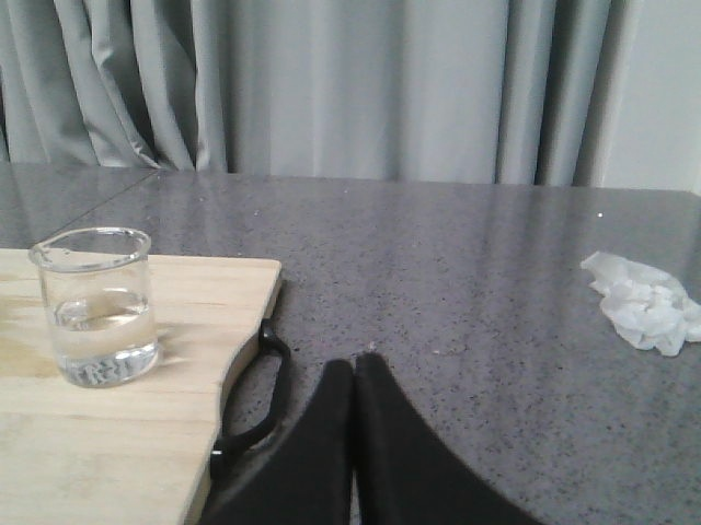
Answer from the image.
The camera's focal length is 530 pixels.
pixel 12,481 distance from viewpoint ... 19 cm.
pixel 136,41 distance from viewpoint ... 63 cm.
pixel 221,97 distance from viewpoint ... 66 cm.
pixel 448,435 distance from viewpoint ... 25 cm.
